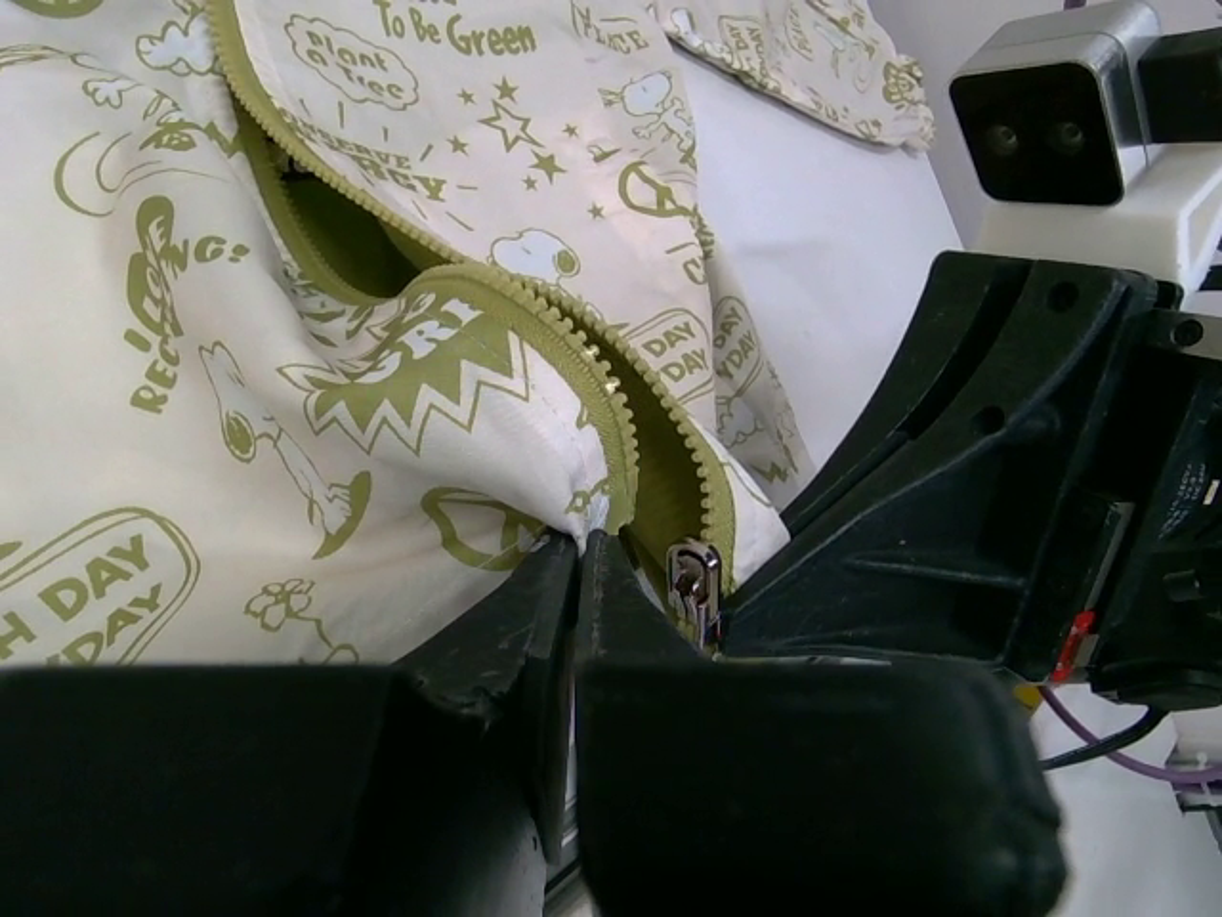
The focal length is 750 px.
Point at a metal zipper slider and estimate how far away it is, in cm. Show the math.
Position in the image: (692, 587)
Edges: (667, 593), (721, 595)
Size in the image = sqrt((721 - 667)^2 + (595 - 593)^2) = 54 px
Physical size ≈ 1.2 cm
Depth = focal length * physical size / size in the image = 750 * 1.2 / 54 = 16.7 cm
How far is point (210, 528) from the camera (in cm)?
16.6
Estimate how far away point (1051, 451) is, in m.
0.177
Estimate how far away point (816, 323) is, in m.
0.447
